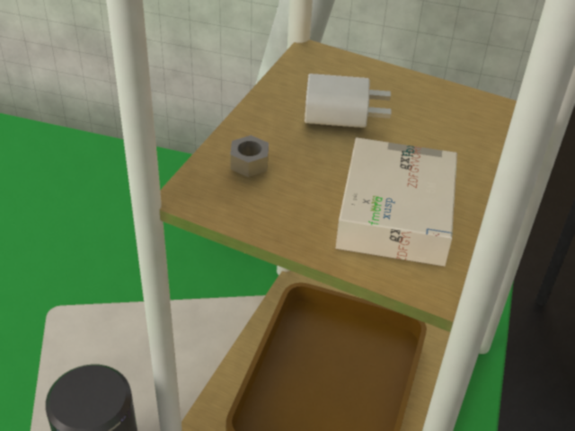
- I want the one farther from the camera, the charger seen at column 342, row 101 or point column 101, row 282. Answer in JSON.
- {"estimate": "point column 101, row 282"}
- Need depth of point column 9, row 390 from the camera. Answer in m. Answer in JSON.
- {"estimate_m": 0.788}
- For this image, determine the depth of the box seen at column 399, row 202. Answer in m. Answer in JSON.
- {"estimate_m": 0.519}
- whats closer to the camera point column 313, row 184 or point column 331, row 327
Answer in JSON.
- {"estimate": "point column 313, row 184"}
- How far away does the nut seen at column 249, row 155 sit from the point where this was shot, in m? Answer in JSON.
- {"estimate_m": 0.586}
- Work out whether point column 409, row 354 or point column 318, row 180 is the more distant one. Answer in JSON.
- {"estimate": "point column 409, row 354"}
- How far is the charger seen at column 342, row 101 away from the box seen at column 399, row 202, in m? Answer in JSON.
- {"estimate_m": 0.112}
